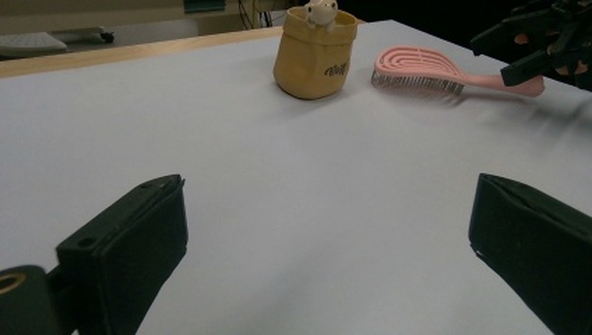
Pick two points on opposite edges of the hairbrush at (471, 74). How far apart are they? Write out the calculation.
True size ~ 22.0 cm
Endpoints: (374, 64), (544, 82)
Size in the image = sqrt((544 - 374)**2 + (82 - 64)**2) = 171 px
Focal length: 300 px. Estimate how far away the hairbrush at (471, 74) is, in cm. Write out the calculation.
Depth = focal length * true size / size in the image = 300 * 22.0 / 171 = 38.6 cm
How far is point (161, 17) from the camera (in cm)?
133.5
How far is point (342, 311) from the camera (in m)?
0.155
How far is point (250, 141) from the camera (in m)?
0.258
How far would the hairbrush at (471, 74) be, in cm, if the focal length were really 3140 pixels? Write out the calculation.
Depth = focal length * true size / size in the image = 3140 * 22.0 / 171 = 404.0 cm
